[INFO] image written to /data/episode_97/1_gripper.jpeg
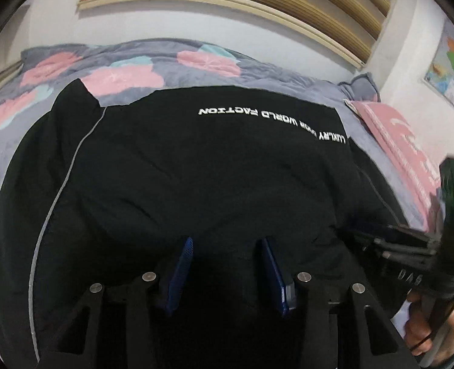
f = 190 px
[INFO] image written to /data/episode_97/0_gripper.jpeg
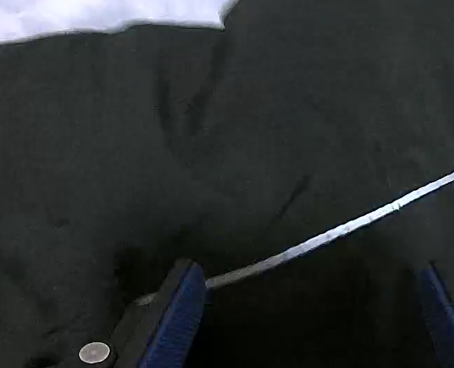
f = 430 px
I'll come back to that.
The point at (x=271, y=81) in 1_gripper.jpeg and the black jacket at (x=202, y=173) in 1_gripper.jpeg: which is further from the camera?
The point at (x=271, y=81) in 1_gripper.jpeg.
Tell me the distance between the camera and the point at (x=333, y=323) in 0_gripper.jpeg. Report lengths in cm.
Approx. 12 cm.
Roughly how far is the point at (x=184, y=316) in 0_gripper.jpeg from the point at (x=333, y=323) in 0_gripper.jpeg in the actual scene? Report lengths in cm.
Approx. 5 cm.
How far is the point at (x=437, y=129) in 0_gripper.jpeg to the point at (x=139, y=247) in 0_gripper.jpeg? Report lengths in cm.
Approx. 12 cm.
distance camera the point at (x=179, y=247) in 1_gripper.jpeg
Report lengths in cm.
Approx. 10 cm.
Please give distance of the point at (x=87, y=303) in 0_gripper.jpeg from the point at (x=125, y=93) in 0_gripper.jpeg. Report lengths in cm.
Approx. 8 cm.
